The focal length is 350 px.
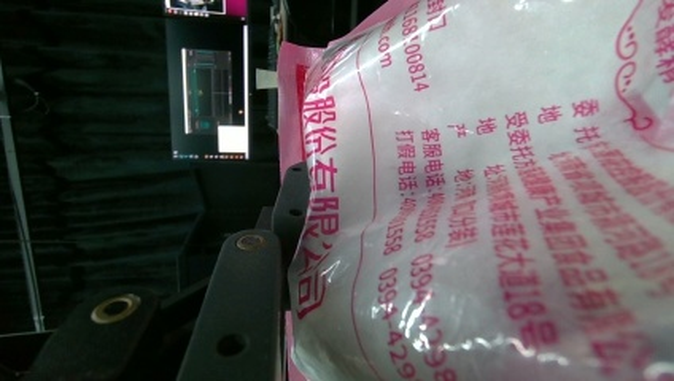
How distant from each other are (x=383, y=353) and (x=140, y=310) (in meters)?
0.049

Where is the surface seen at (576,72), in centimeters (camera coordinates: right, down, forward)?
(6.1, -3.0, 8.7)

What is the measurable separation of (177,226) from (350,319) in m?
2.237

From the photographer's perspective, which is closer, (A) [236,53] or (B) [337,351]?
(B) [337,351]

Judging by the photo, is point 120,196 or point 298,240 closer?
point 298,240

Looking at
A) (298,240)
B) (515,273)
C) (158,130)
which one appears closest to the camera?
(515,273)

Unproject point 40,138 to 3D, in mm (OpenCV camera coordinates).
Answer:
(-1707, -299, 1969)

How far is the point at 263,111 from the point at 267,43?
1.077 feet

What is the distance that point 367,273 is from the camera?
0.082 m

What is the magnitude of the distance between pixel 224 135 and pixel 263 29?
0.556 meters

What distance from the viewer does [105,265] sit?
6.961 feet

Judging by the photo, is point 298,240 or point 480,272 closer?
point 480,272

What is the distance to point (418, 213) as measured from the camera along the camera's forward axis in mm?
91

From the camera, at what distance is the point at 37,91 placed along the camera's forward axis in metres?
1.920

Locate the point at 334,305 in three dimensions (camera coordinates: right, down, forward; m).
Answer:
(-0.001, 0.027, 0.082)

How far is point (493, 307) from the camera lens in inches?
2.51

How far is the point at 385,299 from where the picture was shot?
0.246 feet

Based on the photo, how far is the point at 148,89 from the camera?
6.353ft

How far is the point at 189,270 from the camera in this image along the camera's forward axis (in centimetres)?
155.1

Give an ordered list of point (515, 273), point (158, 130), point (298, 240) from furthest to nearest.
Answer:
1. point (158, 130)
2. point (298, 240)
3. point (515, 273)

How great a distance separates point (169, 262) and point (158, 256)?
0.077 metres

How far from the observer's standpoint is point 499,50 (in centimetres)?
9.3

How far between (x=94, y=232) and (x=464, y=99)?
2510mm
